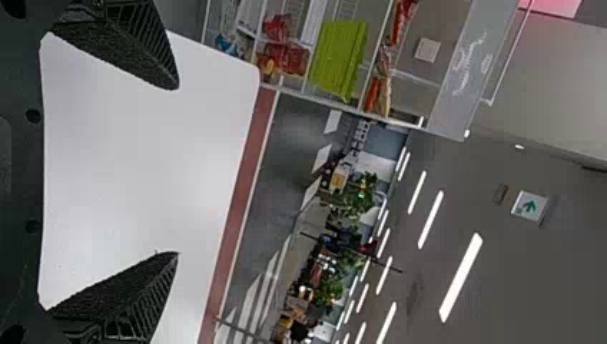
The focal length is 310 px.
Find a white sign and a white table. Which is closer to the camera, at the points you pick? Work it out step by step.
White sign: at (526, 207), depth ≈ 277.4 cm
White table: at (143, 165), depth ≈ 32.7 cm
Comparison: 32.7 < 277.4
Closer to the camera: white table
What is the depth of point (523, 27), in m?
1.786
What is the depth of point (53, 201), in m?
0.241
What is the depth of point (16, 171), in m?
0.093
